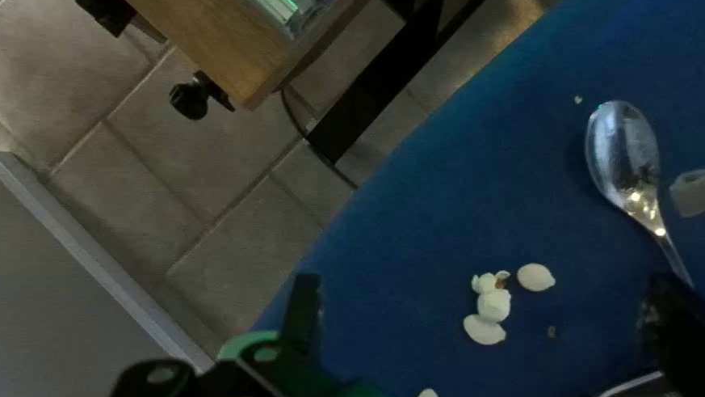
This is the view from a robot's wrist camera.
Please compare the spot at pixel [64, 281] and the spot at pixel [312, 179] and say which is nearer to the camera.
the spot at pixel [64, 281]
Camera distance of the spot at pixel [45, 125] in inches?
48.2 inches
In terms of distance from the camera, does the spot at pixel [365, 357] exceed the spot at pixel [189, 184]? Yes or no?
no
Tell me the distance from the viewpoint to the spot at pixel [48, 365]. I need it in inches.
32.7 inches
Are the camera and the spot at pixel [138, 353] separated by more than 90 inches? Yes or no?
no
